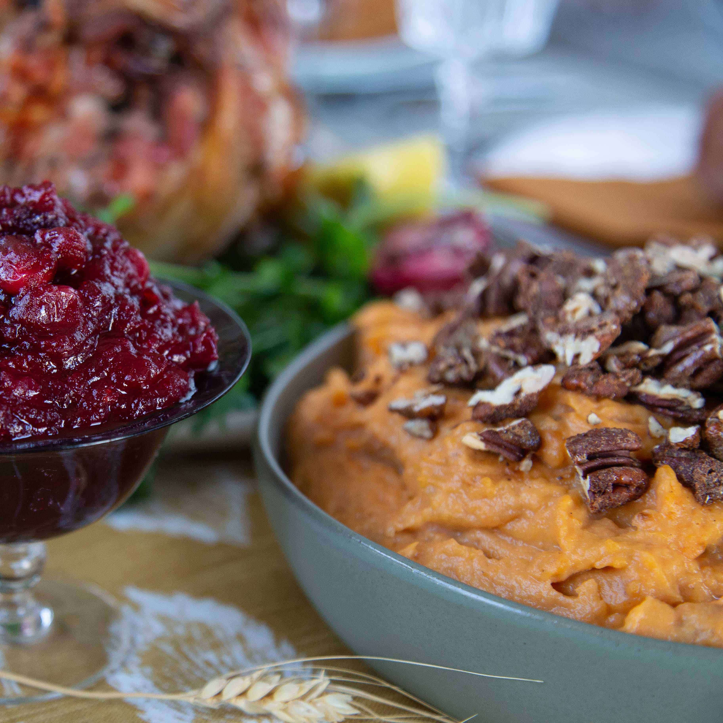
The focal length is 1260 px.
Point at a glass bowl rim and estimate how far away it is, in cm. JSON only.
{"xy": [51, 443], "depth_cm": 24.3}
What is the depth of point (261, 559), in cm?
33.8
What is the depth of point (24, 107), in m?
0.420
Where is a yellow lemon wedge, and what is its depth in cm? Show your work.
Position in the image: (386, 170)
Endpoints: (307, 179), (443, 164)
Span in the image = sqrt((443 - 307)^2 + (179 - 164)^2) = 137 px
Physical span: about 5.5 cm
Distance = focal length * physical span / span in the image = 1260 * 5.5 / 137 = 50.6 cm
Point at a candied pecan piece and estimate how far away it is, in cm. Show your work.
Position in the image: (512, 395)
Endpoints: (471, 417), (555, 370)
Span in the image = sqrt((555 - 471)^2 + (417 - 370)^2) = 96 px
Physical span: about 2.1 cm
Distance = focal length * physical span / span in the image = 1260 * 2.1 / 96 = 27.6 cm
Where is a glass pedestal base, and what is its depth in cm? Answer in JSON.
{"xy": [41, 659], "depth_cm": 29.8}
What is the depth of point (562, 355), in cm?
27.9
